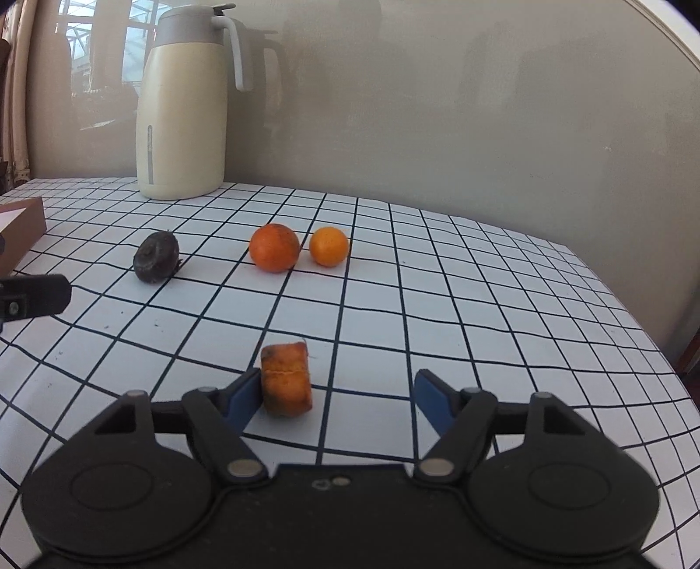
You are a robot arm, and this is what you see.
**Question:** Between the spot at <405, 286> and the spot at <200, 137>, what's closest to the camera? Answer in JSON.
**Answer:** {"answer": "spot at <405, 286>"}

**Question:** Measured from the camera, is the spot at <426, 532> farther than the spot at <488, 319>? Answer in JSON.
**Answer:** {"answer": false}

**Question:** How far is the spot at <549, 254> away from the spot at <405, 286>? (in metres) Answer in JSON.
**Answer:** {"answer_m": 0.304}

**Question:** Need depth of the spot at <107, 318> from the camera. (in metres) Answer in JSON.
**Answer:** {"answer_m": 0.190}

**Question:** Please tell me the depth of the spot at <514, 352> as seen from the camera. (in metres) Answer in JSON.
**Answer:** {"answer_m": 0.224}

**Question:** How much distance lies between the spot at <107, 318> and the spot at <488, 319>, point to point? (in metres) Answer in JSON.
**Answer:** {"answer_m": 0.299}

